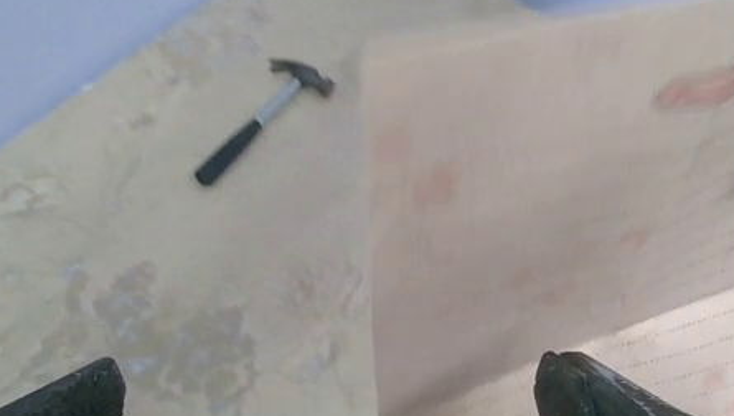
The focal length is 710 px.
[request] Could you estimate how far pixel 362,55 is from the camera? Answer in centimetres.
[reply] 74.7 cm
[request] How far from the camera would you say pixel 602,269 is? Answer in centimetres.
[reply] 16.0 cm
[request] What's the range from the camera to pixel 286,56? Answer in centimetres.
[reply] 73.5 cm
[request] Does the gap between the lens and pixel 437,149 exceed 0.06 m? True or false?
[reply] true
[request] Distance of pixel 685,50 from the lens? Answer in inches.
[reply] 4.9 in
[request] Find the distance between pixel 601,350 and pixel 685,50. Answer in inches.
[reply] 3.4 in
